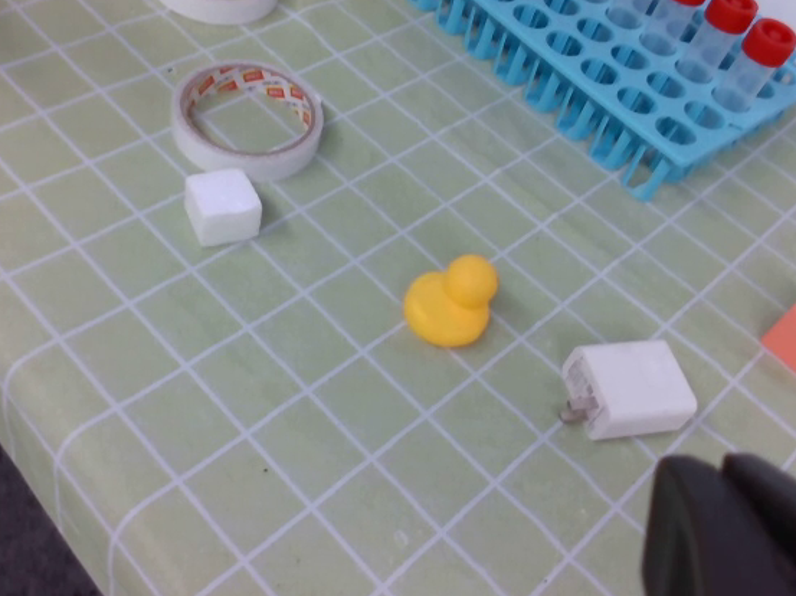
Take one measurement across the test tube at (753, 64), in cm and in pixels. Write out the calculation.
Physical size ~ 2.5 cm
Edge pixels: (739, 53), (769, 77)
Size in pixels = sqrt((769 - 739)**2 + (77 - 53)**2) = 38 px
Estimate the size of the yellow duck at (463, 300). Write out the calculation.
Physical size ~ 5.2 cm
Edge pixels: (409, 326), (497, 285)
Size in pixels = sqrt((497 - 409)**2 + (326 - 285)**2) = 97 px
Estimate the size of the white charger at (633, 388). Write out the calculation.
Physical size ~ 6.1 cm
Edge pixels: (567, 395), (687, 383)
Size in pixels = sqrt((687 - 567)**2 + (395 - 383)**2) = 121 px
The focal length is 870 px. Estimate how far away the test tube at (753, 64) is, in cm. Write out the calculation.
Depth = focal length * physical size / size in pixels = 870 * 2.5 / 38 = 57.2 cm
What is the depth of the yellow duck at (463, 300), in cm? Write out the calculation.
Depth = focal length * physical size / size in pixels = 870 * 5.2 / 97 = 46.6 cm
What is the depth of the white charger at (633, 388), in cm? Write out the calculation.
Depth = focal length * physical size / size in pixels = 870 * 6.1 / 121 = 43.9 cm
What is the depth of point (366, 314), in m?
0.480
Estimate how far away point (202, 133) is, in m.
0.542
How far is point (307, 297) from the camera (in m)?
0.480
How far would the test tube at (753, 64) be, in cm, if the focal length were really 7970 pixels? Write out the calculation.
Depth = focal length * physical size / size in pixels = 7970 * 2.5 / 38 = 524.3 cm
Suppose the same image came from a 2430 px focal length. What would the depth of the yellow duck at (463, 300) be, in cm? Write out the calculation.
Depth = focal length * physical size / size in pixels = 2430 * 5.2 / 97 = 130.3 cm
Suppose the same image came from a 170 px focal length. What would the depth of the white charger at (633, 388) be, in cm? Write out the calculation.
Depth = focal length * physical size / size in pixels = 170 * 6.1 / 121 = 8.6 cm
